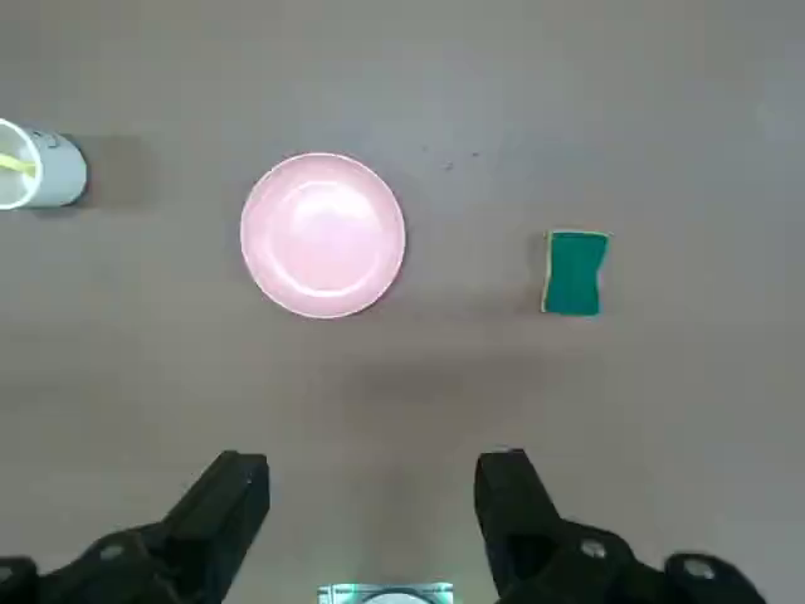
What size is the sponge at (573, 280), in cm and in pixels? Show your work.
True size ≈ 10.4 cm
Edge pixels: (571, 315), (578, 231)
Size in the image = sqrt((578 - 571)^2 + (315 - 231)^2) = 84 px
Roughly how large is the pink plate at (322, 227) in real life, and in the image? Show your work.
True size ≈ 20.1 cm
Edge pixels: (240, 235), (404, 235)
Size in the image = 404 - 240 = 164 px
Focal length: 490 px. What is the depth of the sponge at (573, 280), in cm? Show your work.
Distance from the camera = focal length * true size / size in the image = 490 * 10.4 / 84 = 60.7 cm
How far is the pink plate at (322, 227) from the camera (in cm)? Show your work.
Distance from the camera = focal length * true size / size in the image = 490 * 20.1 / 164 = 60.1 cm
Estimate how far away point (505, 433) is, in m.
0.650
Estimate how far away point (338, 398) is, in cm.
64.6
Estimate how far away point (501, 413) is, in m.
0.645
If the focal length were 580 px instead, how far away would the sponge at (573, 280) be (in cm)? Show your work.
Distance from the camera = focal length * true size / size in the image = 580 * 10.4 / 84 = 71.8 cm
